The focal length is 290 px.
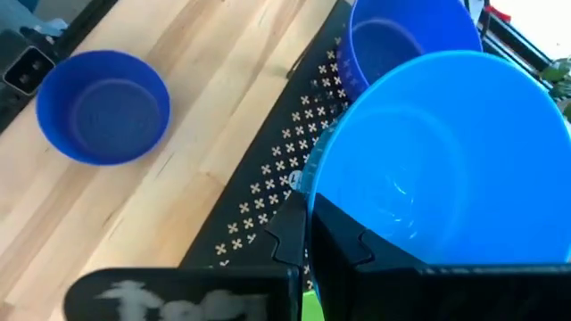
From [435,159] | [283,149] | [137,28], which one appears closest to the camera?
[435,159]

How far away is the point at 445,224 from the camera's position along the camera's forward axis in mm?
156

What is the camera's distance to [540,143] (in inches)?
4.96

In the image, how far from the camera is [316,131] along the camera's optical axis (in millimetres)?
230

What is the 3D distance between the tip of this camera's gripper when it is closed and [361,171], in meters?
0.045

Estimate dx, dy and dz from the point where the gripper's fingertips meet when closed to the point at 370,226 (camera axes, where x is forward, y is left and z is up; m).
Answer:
(0.036, -0.033, -0.015)

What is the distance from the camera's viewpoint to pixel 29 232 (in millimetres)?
290

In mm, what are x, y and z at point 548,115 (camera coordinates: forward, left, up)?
(121, -111, 18)

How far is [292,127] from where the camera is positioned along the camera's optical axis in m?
0.225

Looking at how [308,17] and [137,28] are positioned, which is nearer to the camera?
[137,28]

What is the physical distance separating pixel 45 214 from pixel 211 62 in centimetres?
24.6

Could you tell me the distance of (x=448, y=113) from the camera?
14.0cm

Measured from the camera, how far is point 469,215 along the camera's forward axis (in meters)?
0.150

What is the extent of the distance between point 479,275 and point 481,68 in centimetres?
10.8

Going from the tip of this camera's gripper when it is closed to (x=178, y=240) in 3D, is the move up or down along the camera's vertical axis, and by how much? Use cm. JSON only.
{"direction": "down", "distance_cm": 7.3}

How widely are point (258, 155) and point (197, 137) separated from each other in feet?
0.533

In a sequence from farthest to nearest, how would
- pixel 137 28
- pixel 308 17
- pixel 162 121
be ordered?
1. pixel 308 17
2. pixel 137 28
3. pixel 162 121

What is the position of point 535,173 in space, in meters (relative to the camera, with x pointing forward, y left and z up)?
(0.129, -0.112, -0.006)

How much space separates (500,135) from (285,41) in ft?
1.061

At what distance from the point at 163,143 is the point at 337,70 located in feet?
0.711

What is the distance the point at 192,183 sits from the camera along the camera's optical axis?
342mm

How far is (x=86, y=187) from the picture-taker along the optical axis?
0.309 meters

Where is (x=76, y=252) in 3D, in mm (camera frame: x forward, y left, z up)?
(299, 216, -97)

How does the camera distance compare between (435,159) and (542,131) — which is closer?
(542,131)

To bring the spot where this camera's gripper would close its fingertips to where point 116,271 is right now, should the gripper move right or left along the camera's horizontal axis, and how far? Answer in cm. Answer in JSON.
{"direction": "left", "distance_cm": 3.1}

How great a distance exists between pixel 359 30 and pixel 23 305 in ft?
1.346

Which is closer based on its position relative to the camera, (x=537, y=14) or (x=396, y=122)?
(x=396, y=122)
